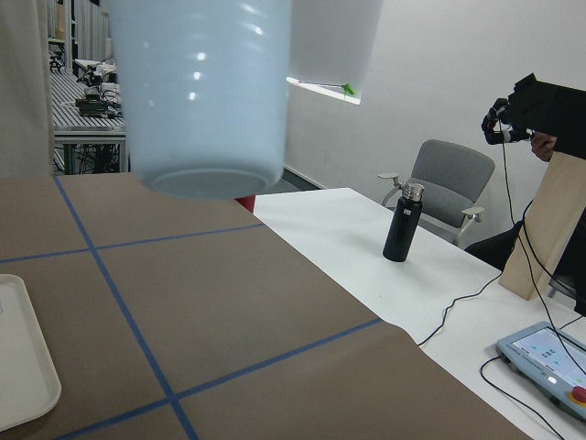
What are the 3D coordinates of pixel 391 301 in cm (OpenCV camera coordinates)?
(23.9, 20.2, 103.8)

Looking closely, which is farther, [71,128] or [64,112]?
[64,112]

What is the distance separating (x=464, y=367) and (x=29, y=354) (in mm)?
770

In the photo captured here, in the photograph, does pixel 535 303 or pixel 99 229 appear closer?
pixel 99 229

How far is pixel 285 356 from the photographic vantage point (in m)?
0.647

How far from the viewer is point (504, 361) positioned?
2.943 ft

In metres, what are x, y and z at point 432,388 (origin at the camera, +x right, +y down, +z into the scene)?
(0.209, 0.256, 0.638)

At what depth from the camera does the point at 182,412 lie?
524 mm

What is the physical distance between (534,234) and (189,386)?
0.998 m

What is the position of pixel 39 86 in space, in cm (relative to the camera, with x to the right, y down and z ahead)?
(-87.8, -45.6, 145.8)

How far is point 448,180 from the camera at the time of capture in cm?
246.7

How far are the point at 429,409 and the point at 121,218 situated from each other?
2.404ft

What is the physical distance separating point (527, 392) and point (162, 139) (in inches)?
35.81

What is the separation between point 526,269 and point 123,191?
3.609 ft

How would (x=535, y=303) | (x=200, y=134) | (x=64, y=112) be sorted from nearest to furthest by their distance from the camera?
(x=200, y=134)
(x=535, y=303)
(x=64, y=112)

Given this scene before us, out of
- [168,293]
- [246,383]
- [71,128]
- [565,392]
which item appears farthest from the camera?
[71,128]

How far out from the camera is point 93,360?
57.3cm

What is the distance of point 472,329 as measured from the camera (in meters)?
0.989

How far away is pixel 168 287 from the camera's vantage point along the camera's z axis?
753 mm

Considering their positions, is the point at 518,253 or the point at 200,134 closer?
the point at 200,134

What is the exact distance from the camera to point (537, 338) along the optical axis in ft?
3.118

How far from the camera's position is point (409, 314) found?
0.998 metres

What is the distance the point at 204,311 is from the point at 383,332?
1.024 feet
